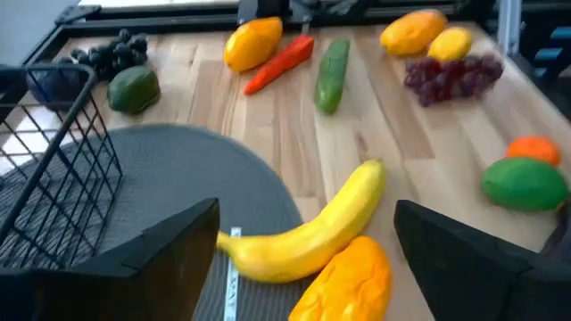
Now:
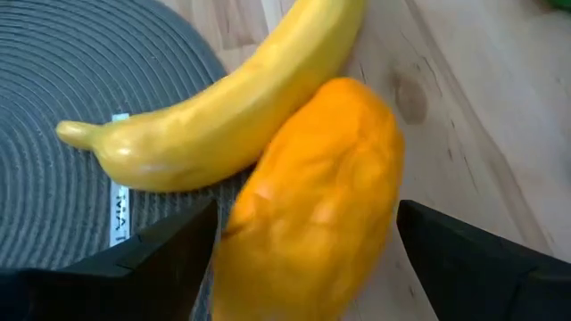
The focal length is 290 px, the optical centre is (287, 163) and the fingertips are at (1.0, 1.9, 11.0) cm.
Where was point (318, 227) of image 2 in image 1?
[347, 316]
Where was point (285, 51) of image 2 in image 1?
[338, 217]
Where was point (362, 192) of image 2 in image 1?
[369, 302]
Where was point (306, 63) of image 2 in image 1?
[347, 226]
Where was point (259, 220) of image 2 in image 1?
[318, 306]
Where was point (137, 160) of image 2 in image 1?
[258, 263]
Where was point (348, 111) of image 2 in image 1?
[367, 258]
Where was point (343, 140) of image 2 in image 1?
[363, 273]
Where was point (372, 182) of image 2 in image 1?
[374, 297]
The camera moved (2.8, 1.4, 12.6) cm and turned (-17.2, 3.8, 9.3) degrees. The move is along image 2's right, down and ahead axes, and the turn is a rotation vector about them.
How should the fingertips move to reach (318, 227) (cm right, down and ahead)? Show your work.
Same point in image 1: (347, 316)
Lens distortion: small
Corrected for the turn = (347, 316) rotated by (17.2, -3.8, -9.3) degrees = (337, 208)
Parallax in x = 337 - 318 = 19 px
Pixels from centre = 337 - 287 = 50 px
Depth = (focal length * move right - pixels from centre * move ahead) / parallax = (290 * 2.8 - 50 * 12.6) / 19 = (812 - 630) / 19 = 182 / 19 = 9.6 cm
Right of the camera = (x - centre x) * depth / focal length = (318 - 287) * 9.6 / 290 = 1.0 cm
Down from the camera = (y - centre y) * depth / focal length = (227 - 163) * 9.6 / 290 = 2.1 cm
Offset = (right, down, depth) - fingertips = (1.0, 2.1, 9.6) - (1.0, 1.9, 11.0) = (0.0, 0.2, -1.4) cm
Between the fingers? yes
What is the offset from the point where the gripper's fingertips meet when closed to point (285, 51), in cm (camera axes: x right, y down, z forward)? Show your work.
Same point in image 1: (338, 217)
Lens distortion: small
Corrected for the turn = (338, 217) rotated by (17.2, -3.8, -9.3) degrees = (319, 122)
Parallax in y = 122 - 51 = 71 px
Pixels from centre = 122 - 163 = -41 px
Depth = (focal length * move down - pixels from centre * move ahead) / parallax = (290 * 1.4 - (-41) * 12.6) / 71 = (406 - (-516.6)) / 71 = 922.6 / 71 = 13.0 cm
Right of the camera = (x - centre x) * depth / focal length = (285 - 287) * 13.0 / 290 = -0.1 cm
Down from the camera = (y - centre y) * depth / focal length = (51 - 163) * 13.0 / 290 = -5.0 cm
Offset = (right, down, depth) - fingertips = (-0.1, -5.0, 13.0) - (1.0, 1.9, 11.0) = (-1.1, -6.9, 2.0) cm
Between the fingers? no
